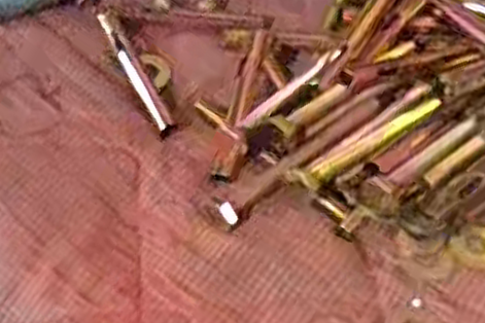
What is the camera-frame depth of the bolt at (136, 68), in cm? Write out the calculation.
Edge pixels: (100, 12), (170, 132)
Real size parallel to the image plane ≈ 7.4 cm
Size in the image = √((170 − 100)² + (132 − 12)²) = 139 px
Focal length ≈ 770 px
Distance = focal length × real size ÷ size in the image = 770 × 7.4 ÷ 139 = 41.0 cm
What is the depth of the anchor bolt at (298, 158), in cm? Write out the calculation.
Edge pixels: (222, 221), (375, 97)
Real size parallel to the image plane ≈ 9.4 cm
Size in the image = √((375 − 222)² + (221 − 97)²) = 197 px
Distance = focal length × real size ÷ size in the image = 770 × 9.4 ÷ 197 = 36.7 cm
